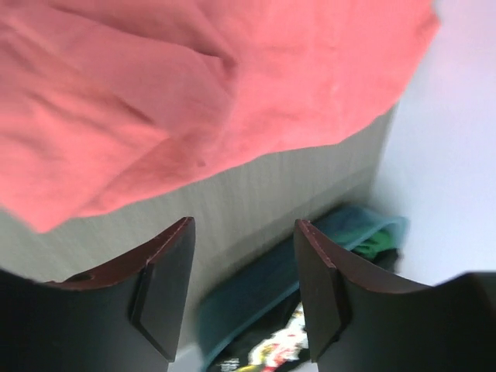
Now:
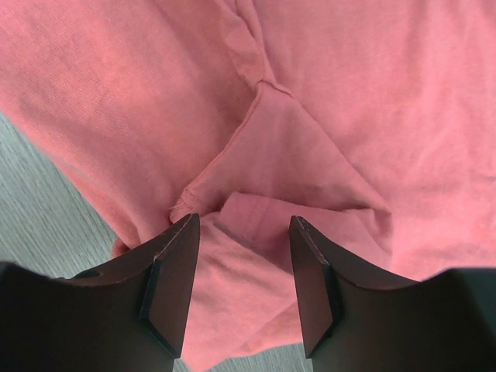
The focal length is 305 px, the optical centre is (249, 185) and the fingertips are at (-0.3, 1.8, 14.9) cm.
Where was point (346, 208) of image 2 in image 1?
[189, 47]
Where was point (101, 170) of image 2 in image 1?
out of view
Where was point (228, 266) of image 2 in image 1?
[56, 105]
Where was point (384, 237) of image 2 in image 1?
[228, 81]
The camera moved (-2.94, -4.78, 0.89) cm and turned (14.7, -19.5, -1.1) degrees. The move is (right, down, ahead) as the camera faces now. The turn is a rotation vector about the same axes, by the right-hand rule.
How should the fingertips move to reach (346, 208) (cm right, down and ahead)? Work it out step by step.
Match in image 1: (189, 47)
Lens distortion: small
Without the rotation = (189, 47) rotated by (-14.7, 19.5, 1.1) degrees = (297, 134)
Disparity in y = 134 - 208 = -74 px
Pixels from centre = 134 - 185 = -51 px
Depth = (focal length * move down - pixels from centre * move ahead) / disparity = (305 * (-4.78) - (-51) * 0.89) / (-74) = (-1457.9 - (-45.39)) / (-74) = -1412.51 / (-74) = 19.1 cm
Right of the camera = (x - centre x) * depth / focal length = (346 - 249) * 19.1 / 305 = 6.1 cm
Down from the camera = (y - centre y) * depth / focal length = (208 - 185) * 19.1 / 305 = 1.4 cm
Offset = (right, down, depth) - fingertips = (6.1, 1.4, 19.1) - (-0.3, 1.8, 14.9) = (6.4, -0.4, 4.2) cm
Between the fingers? no
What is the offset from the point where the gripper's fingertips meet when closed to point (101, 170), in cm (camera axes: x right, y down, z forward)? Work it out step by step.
Match in image 1: out of view, so can't triangulate
Depth by eye ≈ 14.7 cm
Right of the camera = (x - centre x) * depth / focal length = (101 - 249) * 14.7 / 305 = -7.1 cm
Down from the camera = (y - centre y) * depth / focal length = (170 - 185) * 14.7 / 305 = -0.7 cm
Offset = (right, down, depth) - fingertips = (-7.1, -0.7, 14.7) - (-0.3, 1.8, 14.9) = (-6.8, -2.5, -0.2) cm
Between the fingers? no
